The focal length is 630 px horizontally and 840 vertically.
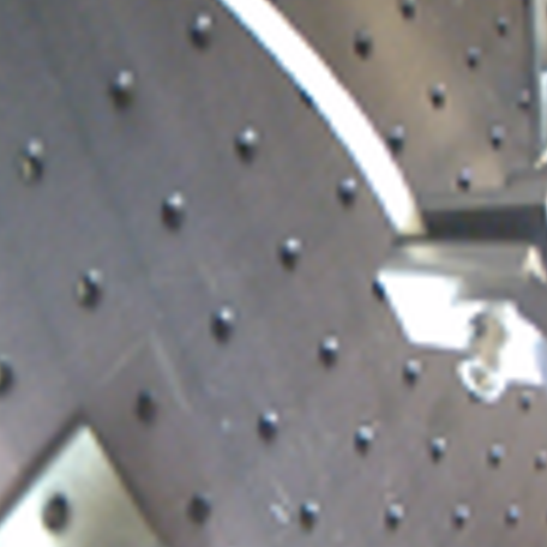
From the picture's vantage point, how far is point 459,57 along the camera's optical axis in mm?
212

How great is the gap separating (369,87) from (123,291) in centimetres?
9.0

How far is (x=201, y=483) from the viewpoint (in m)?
0.152

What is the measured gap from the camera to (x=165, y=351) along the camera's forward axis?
0.147 metres

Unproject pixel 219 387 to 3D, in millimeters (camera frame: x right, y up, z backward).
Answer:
(-13, -21, -155)

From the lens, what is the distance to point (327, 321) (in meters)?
0.176

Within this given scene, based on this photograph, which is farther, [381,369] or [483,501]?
[483,501]

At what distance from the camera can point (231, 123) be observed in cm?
15.8

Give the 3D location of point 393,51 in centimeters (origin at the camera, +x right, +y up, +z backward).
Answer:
(3.8, 5.3, -19.2)

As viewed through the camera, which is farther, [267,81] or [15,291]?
[267,81]

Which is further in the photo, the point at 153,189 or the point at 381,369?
the point at 381,369

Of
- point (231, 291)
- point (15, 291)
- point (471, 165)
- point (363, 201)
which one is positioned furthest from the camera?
point (471, 165)

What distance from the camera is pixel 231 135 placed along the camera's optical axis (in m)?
0.158

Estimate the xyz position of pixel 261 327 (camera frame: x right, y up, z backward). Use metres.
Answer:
(-0.003, -0.010, -0.163)

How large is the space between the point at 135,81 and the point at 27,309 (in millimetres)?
47

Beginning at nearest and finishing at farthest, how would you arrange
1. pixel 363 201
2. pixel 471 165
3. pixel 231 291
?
pixel 231 291 < pixel 363 201 < pixel 471 165

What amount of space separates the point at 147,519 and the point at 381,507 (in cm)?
7.8

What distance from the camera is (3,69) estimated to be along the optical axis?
12.4 centimetres

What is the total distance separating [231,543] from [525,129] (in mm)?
167

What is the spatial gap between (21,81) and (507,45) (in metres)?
0.183

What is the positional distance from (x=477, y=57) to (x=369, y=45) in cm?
5.6

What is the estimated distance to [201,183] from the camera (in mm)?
153

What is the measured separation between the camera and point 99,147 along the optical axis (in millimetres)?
138
